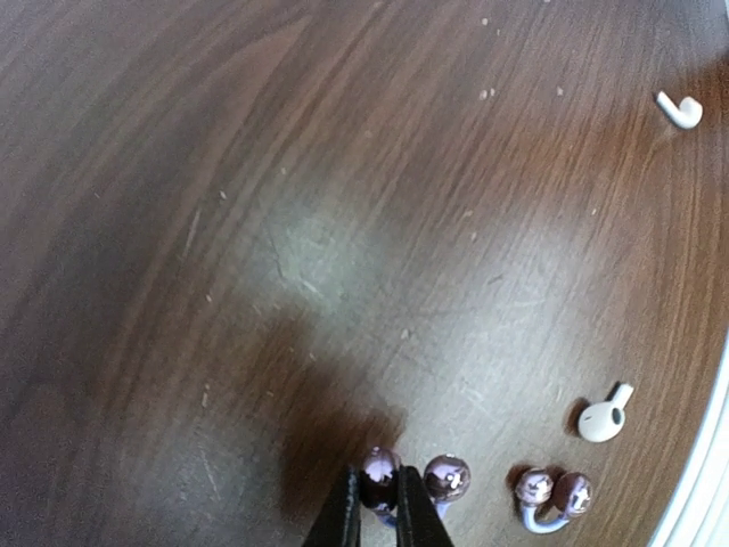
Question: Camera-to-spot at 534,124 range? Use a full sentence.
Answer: From the look of it, the spot at 534,124 is 146 millimetres from the camera.

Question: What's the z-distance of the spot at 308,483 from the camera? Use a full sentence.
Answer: Measured from the camera, the spot at 308,483 is 115 millimetres away.

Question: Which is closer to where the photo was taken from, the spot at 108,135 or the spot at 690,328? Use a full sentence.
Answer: Weighing the spot at 108,135 against the spot at 690,328 for camera distance, the nearer is the spot at 108,135.

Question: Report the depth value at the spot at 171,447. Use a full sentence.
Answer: From the look of it, the spot at 171,447 is 110 millimetres from the camera.

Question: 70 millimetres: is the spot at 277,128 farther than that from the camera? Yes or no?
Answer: yes

